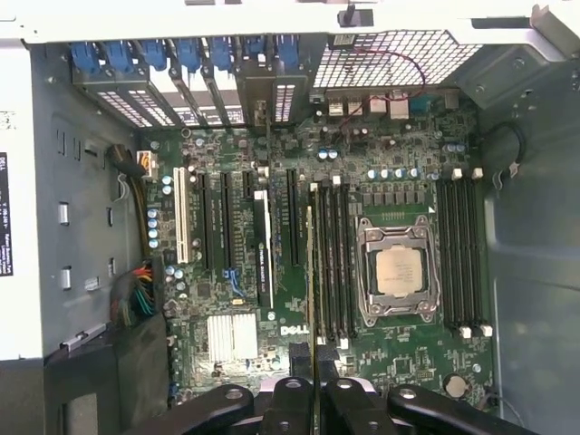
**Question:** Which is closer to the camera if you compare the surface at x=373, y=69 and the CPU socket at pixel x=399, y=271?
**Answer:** the surface at x=373, y=69

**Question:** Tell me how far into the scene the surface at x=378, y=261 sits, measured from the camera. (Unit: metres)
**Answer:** 0.335 m

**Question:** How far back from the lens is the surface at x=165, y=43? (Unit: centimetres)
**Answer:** 21.6 cm

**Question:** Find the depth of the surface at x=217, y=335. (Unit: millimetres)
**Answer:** 323 mm

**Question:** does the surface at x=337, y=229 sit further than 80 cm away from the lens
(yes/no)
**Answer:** no

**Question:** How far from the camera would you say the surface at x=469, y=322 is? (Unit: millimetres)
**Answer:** 339 mm

